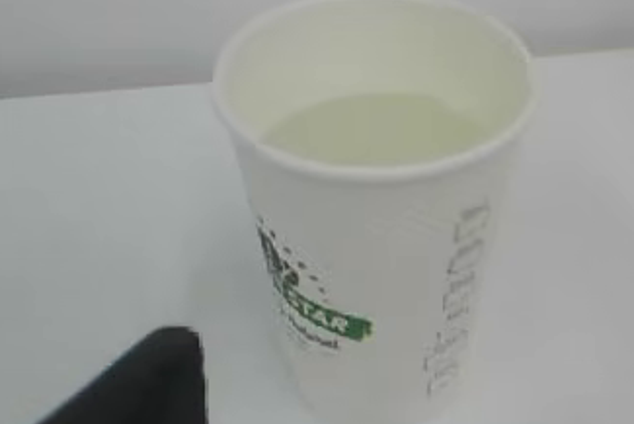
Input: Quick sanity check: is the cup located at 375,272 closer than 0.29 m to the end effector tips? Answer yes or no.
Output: yes
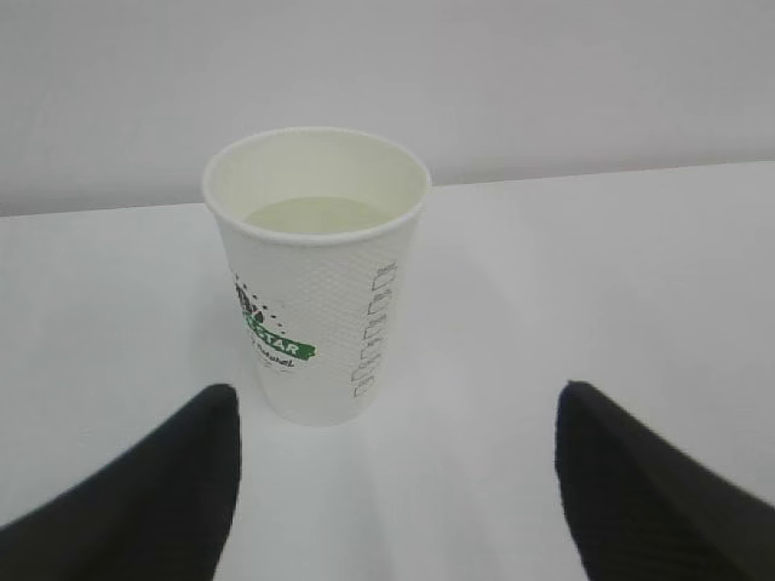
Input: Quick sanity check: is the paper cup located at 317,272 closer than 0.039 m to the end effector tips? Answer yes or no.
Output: no
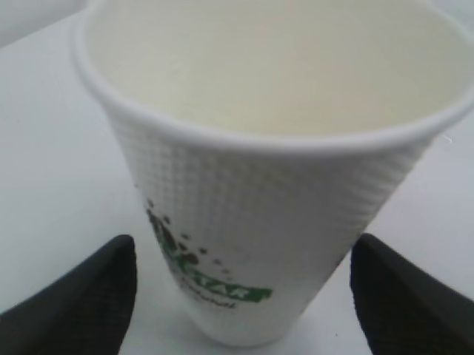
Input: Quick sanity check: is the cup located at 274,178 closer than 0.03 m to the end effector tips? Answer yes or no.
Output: no
